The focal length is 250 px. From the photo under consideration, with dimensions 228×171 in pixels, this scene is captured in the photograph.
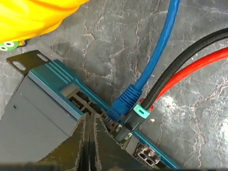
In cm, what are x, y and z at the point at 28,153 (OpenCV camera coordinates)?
(-7.2, 5.7, 20.3)

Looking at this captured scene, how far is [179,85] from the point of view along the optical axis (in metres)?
0.204

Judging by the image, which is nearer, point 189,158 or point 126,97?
point 126,97

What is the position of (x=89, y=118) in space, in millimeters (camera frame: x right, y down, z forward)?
(-14, 18, 135)

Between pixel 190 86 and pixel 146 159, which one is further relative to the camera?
pixel 190 86

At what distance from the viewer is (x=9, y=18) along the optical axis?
170mm

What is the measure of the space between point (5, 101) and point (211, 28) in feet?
0.691

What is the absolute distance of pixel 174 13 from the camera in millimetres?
161

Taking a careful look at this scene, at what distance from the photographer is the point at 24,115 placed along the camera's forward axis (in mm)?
191

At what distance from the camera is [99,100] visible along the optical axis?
0.699 ft

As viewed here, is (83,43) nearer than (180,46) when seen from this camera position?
No

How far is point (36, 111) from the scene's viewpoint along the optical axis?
18.7 cm

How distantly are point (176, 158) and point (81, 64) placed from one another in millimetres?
118

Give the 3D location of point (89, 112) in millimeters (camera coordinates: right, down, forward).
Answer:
(-19, 22, 194)

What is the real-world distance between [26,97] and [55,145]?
0.044 m

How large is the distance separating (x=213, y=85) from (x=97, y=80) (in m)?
0.094

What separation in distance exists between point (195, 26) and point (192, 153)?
105 millimetres

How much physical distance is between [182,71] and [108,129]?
7.1 centimetres

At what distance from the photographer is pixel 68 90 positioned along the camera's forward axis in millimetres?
193

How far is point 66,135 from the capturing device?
18.5cm

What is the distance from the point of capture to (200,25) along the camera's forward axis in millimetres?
187
